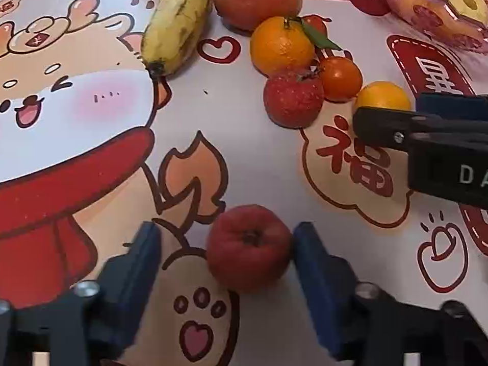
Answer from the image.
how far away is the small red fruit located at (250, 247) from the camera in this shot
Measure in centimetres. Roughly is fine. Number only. 11
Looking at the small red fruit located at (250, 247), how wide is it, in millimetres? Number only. 31
